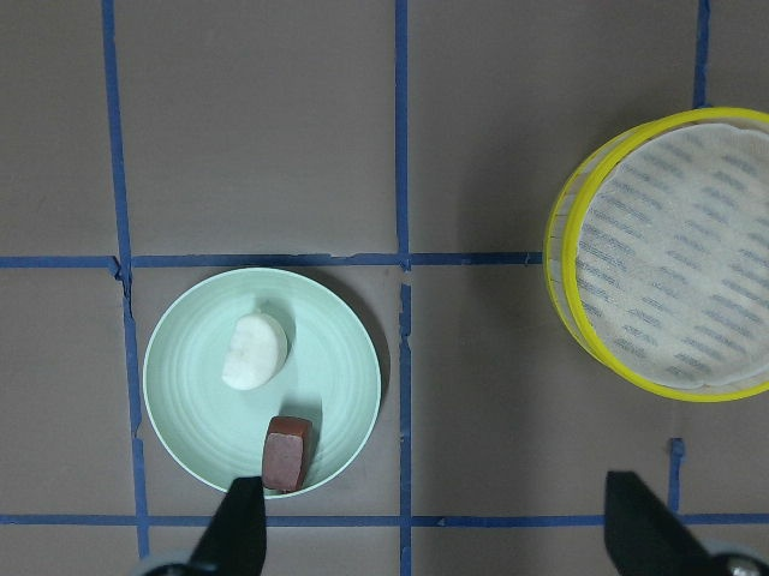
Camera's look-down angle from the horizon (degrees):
83
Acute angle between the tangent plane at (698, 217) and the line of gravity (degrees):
87
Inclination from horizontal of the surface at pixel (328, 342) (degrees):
5
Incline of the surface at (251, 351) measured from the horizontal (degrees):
11
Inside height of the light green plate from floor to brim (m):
0.023
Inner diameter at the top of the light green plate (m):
0.189
